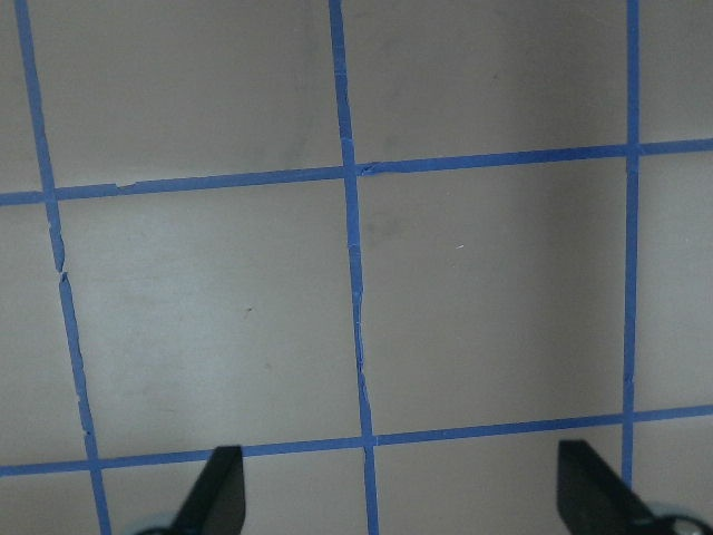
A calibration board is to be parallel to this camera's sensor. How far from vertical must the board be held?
roughly 81 degrees
